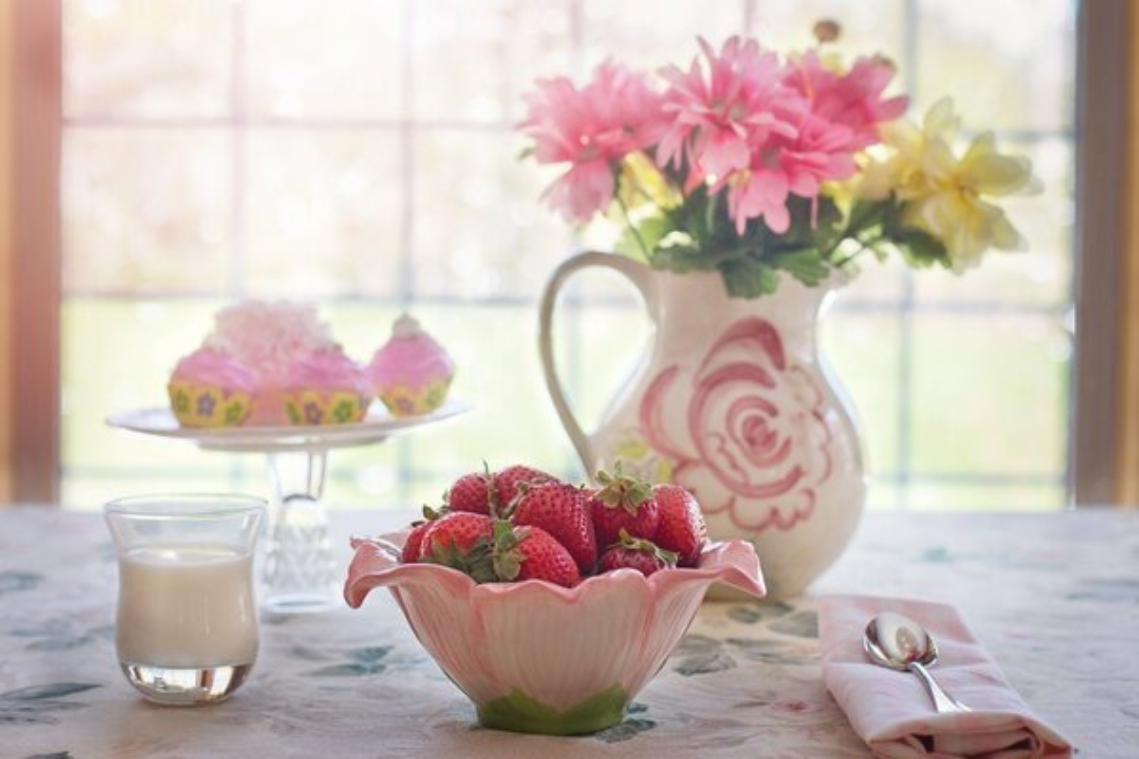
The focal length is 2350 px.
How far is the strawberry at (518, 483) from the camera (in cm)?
114.2
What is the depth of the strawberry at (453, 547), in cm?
107.5
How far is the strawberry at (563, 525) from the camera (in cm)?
109.2
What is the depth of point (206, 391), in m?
1.36
